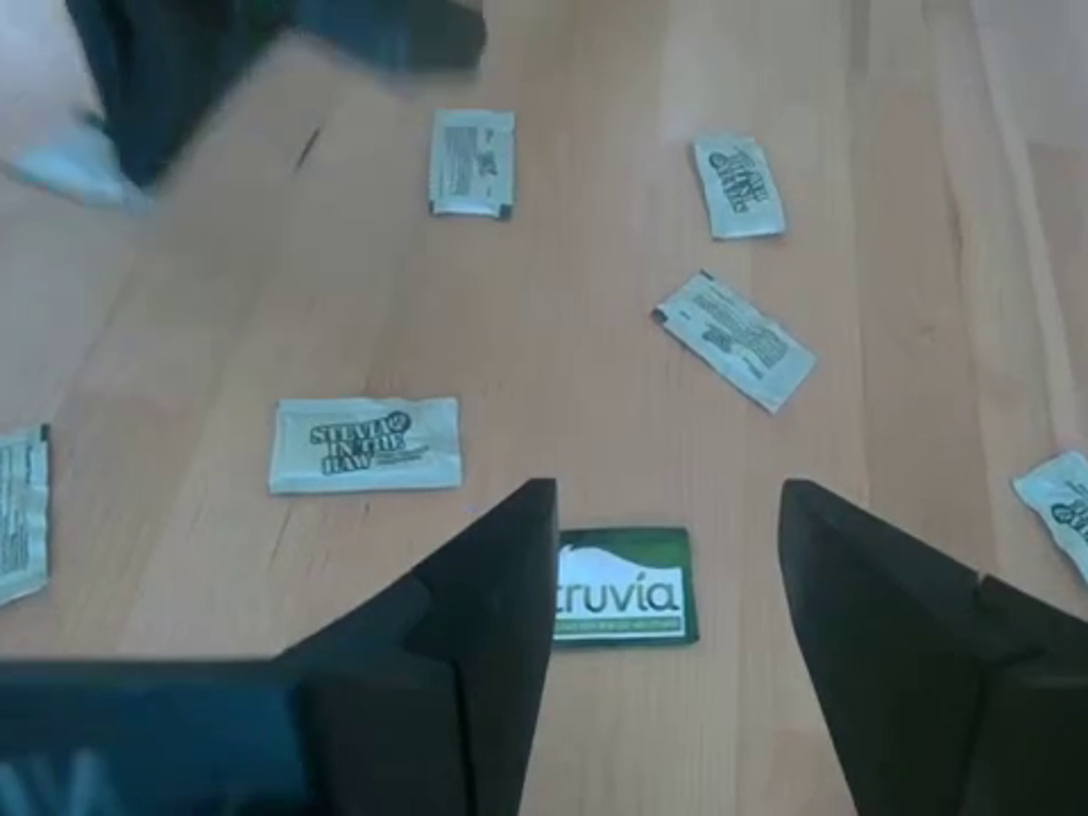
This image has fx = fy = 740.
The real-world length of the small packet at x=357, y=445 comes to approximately 62 millimeters.
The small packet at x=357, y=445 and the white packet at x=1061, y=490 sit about 264 millimeters from each other.
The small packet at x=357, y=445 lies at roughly 252 millimeters from the camera.
